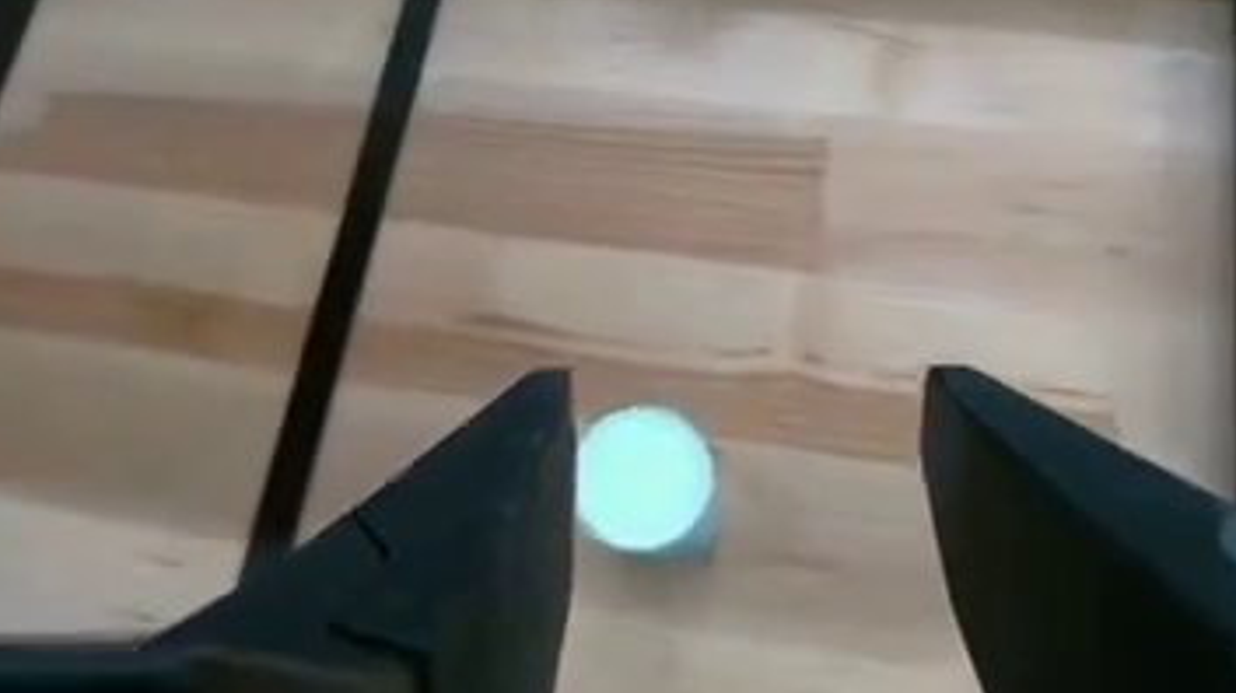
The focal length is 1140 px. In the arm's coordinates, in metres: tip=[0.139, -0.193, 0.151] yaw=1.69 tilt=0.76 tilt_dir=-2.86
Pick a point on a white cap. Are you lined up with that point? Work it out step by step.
White cap: pixel (642, 460)
Where the gripper would land, going straight down: (819, 564)
Error right in the picture ≈ -0.030 m
Error up in the picture ≈ 0.015 m
Picture right, in the arm's axes = (cos(yaw), sin(yaw)) = (cos(1.69), sin(1.69)) = (-0.119, 0.993)
Picture up, in the arm's axes = (-sin(yaw), cos(yaw)) = (-0.993, -0.119)
Move = error right · picture right + error up · picture up = -0.030 · (-0.119, 0.993) + 0.015 · (-0.993, -0.119) = (-0.011, -0.032) m
New position = tip + move = (0.139, -0.193) + (-0.011, -0.032) = (0.128, -0.225) m
Length of the move = √((-0.011)² + (-0.032)²) = 0.034 m
Lined up (within 0.02 m)? 0.034 ≥ 0.02, so no
